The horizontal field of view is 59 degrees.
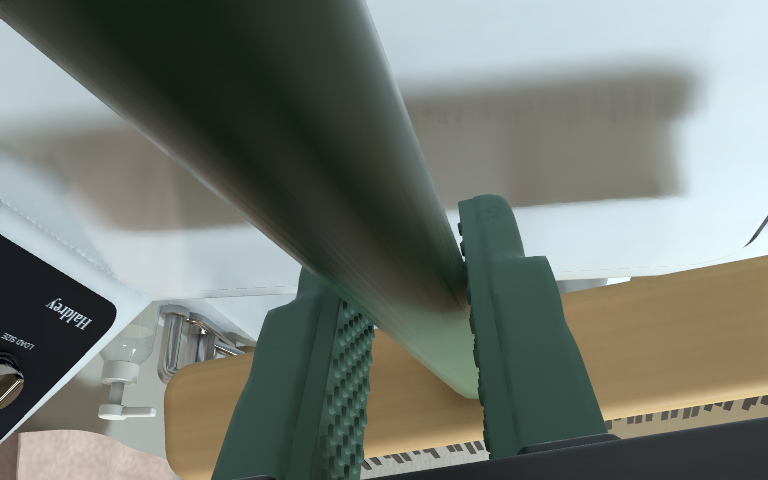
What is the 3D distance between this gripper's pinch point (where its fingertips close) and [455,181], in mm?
205

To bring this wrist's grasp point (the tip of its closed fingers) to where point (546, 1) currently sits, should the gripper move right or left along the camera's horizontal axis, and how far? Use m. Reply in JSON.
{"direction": "right", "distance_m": 0.049}

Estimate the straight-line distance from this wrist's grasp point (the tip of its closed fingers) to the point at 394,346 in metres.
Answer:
0.132

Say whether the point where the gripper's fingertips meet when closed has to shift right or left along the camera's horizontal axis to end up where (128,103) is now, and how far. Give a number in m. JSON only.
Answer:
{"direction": "left", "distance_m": 0.024}

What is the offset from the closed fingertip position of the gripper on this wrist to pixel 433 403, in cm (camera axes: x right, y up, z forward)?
(1.2, -6.2, 11.5)

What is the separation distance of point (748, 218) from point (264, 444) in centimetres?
36.9

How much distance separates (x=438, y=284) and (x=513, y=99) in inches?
7.79

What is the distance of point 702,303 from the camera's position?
25.8 cm

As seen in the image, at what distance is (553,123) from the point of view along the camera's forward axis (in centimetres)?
30.4

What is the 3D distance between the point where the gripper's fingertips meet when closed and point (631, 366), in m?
0.142

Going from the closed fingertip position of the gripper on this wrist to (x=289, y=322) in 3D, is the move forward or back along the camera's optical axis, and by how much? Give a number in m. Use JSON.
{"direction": "back", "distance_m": 0.034}

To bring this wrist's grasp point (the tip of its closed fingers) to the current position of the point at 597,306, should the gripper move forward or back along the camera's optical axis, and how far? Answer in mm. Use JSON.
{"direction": "forward", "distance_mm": 113}

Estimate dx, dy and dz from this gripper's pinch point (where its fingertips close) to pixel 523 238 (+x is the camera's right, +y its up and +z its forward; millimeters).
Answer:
(78, 3, 263)

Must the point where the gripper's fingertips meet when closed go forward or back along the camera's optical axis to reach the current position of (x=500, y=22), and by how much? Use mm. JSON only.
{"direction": "forward", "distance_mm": 95}

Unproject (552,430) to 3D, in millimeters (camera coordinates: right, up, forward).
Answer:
(20, -23, 82)

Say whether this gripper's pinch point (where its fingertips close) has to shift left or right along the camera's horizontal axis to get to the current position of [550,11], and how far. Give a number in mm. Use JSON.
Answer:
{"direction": "right", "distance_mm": 52}

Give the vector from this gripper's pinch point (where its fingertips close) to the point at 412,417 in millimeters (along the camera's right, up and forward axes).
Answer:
(4, -67, 115)

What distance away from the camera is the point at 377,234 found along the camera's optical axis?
76 mm

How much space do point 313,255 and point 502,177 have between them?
0.280 meters

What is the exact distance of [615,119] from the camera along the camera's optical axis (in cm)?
30.1
